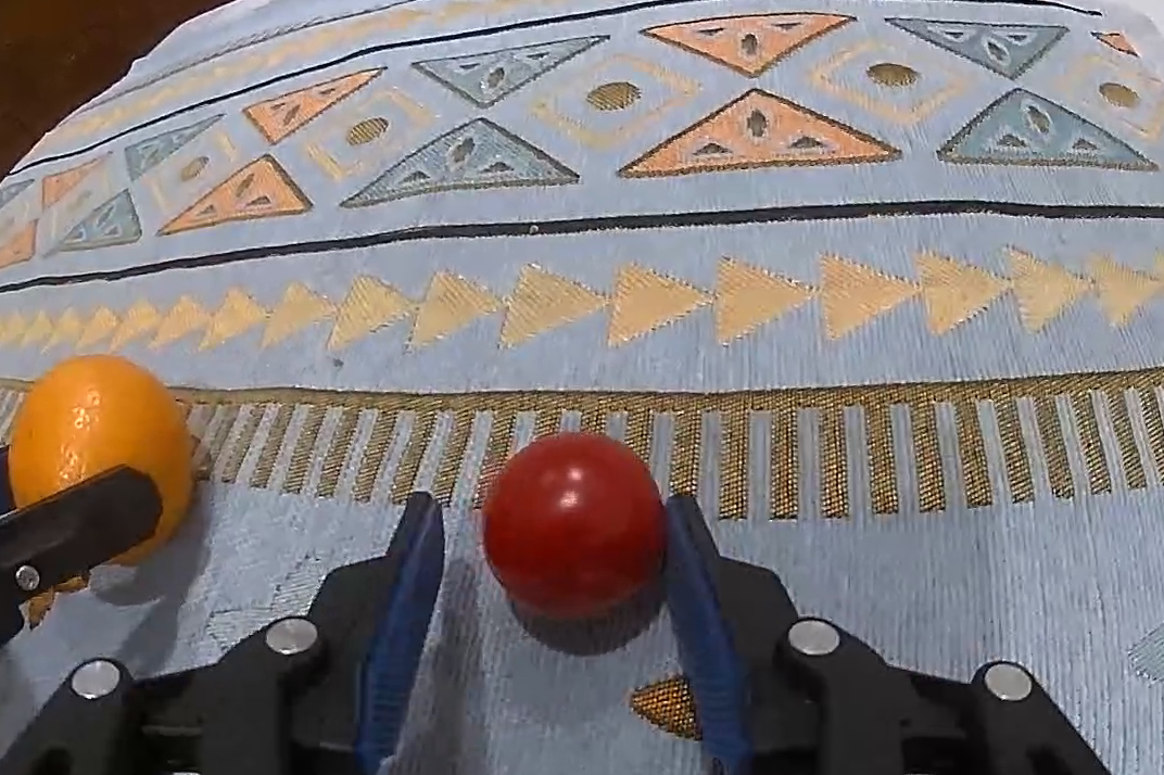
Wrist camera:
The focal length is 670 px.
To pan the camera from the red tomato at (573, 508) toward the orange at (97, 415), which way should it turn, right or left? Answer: left
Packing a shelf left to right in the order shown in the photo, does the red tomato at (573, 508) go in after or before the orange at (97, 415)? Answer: after
